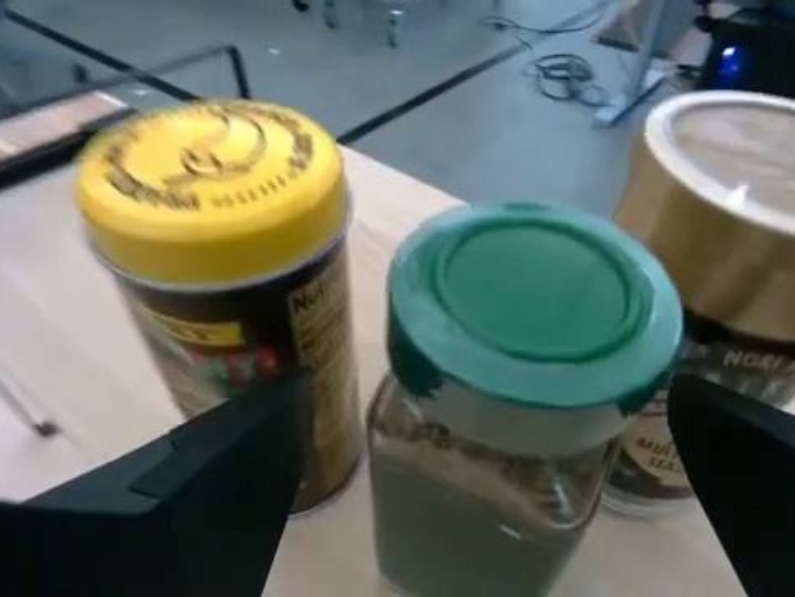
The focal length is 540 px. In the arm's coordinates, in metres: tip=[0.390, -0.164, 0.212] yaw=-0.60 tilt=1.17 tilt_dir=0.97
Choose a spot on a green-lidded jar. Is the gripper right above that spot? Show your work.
Green-lidded jar: at (517, 365)
Spot straight below the gripper: (496, 393)
Offset right in the image: about -0.001 m
Offset up in the image: about -0.019 m, after correcting for the viewing angle (in raw pixels, the point is above the landing spot)
Image right, in the arm's axes = (cos(yaw), sin(yaw)) = (cos(-0.60), sin(-0.60)) = (0.825, -0.565)
Image up, in the arm's axes = (-sin(yaw), cos(yaw)) = (0.565, 0.825)
Move = offset right * image right + offset up * image up = -0.001 * (0.825, -0.565) + (-0.019) * (0.565, 0.825) = (-0.012, -0.015) m
Target = tip + move = (0.390, -0.164) + (-0.012, -0.015) = (0.378, -0.179) m
Distance to move = sqrt((-0.012)^2 + (-0.015)^2) = 0.019 m
Lined up (within 0.02 m)? 0.019 < 0.02, so yes
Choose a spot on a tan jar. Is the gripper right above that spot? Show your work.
Tan jar: at (774, 267)
Spot straight below the gripper: (496, 393)
Offset right in the image: about 0.047 m
Offset up in the image: about 0.007 m
Image right, in the arm's axes = (cos(yaw), sin(yaw)) = (cos(-0.60), sin(-0.60)) = (0.825, -0.565)
Image up, in the arm's axes = (-sin(yaw), cos(yaw)) = (0.565, 0.825)
Move = offset right * image right + offset up * image up = 0.047 * (0.825, -0.565) + 0.007 * (0.565, 0.825) = (0.043, -0.021) m
Target = tip + move = (0.390, -0.164) + (0.043, -0.021) = (0.433, -0.185) m
Distance to move = sqrt(0.043^2 + (-0.021)^2) = 0.048 m
Lined up (within 0.02 m)? 0.048 >= 0.02, so no
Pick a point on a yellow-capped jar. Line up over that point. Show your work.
Yellow-capped jar: at (219, 282)
Spot straight below the gripper: (496, 393)
Offset right in the image: about -0.051 m
Offset up in the image: about 0.003 m
Image right, in the arm's axes = (cos(yaw), sin(yaw)) = (cos(-0.60), sin(-0.60)) = (0.825, -0.565)
Image up, in the arm's axes = (-sin(yaw), cos(yaw)) = (0.565, 0.825)
Move = offset right * image right + offset up * image up = -0.051 * (0.825, -0.565) + 0.003 * (0.565, 0.825) = (-0.040, 0.031) m
Target = tip + move = (0.390, -0.164) + (-0.040, 0.031) = (0.350, -0.133) m
Distance to move = sqrt((-0.040)^2 + 0.031^2) = 0.051 m
Lined up already (within 0.02 m)? 0.051 >= 0.02, so no
